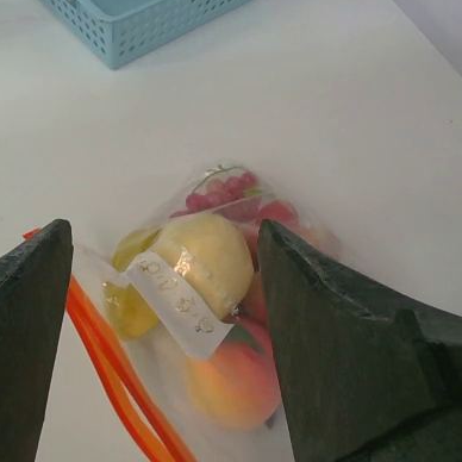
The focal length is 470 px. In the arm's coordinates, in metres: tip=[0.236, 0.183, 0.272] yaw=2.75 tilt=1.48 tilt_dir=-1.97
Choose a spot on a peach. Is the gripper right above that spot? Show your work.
Peach: pixel (231, 387)
Where the gripper would land: (139, 381)
Gap right in the picture ≈ 0.061 m
Gap up in the picture ≈ -0.015 m
Picture right, in the arm's axes = (cos(yaw), sin(yaw)) = (cos(2.75), sin(2.75)) = (-0.924, 0.382)
Picture up, in the arm's axes = (-sin(yaw), cos(yaw)) = (-0.382, -0.924)
Move = gap right × picture right + gap up × picture up = 0.061 × (-0.924, 0.382) + (-0.015) × (-0.382, -0.924) = (-0.051, 0.037) m
New position = tip + move = (0.236, 0.183) + (-0.051, 0.037) = (0.185, 0.220) m
Length of the move = √((-0.051)² + 0.037²) = 0.063 m
Lined up (within 0.02 m)? 0.063 ≥ 0.02, so no
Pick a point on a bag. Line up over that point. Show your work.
Bag: pixel (168, 316)
Where the gripper would land: (139, 381)
Gap right in the picture ≈ 0.015 m
Gap up in the picture ≈ 0.020 m
Picture right, in the arm's axes = (cos(yaw), sin(yaw)) = (cos(2.75), sin(2.75)) = (-0.924, 0.382)
Picture up, in the arm's axes = (-sin(yaw), cos(yaw)) = (-0.382, -0.924)
Move = gap right × picture right + gap up × picture up = 0.015 × (-0.924, 0.382) + 0.020 × (-0.382, -0.924) = (-0.022, -0.013) m
New position = tip + move = (0.236, 0.183) + (-0.022, -0.013) = (0.214, 0.170) m
Length of the move = √((-0.022)² + (-0.013)²) = 0.026 m
Lined up before moving (within 0.02 m)? 0.026 ≥ 0.02, so no
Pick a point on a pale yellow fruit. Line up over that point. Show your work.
Pale yellow fruit: pixel (205, 248)
Where the gripper would land: (139, 381)
Gap right in the picture ≈ 0.040 m
Gap up in the picture ≈ 0.067 m
Picture right, in the arm's axes = (cos(yaw), sin(yaw)) = (cos(2.75), sin(2.75)) = (-0.924, 0.382)
Picture up, in the arm's axes = (-sin(yaw), cos(yaw)) = (-0.382, -0.924)
Move = gap right × picture right + gap up × picture up = 0.040 × (-0.924, 0.382) + 0.067 × (-0.382, -0.924) = (-0.063, -0.047) m
New position = tip + move = (0.236, 0.183) + (-0.063, -0.047) = (0.173, 0.136) m
Length of the move = √((-0.063)² + (-0.047)²) = 0.079 m
Lined up before moving (within 0.02 m)? 0.079 ≥ 0.02, so no
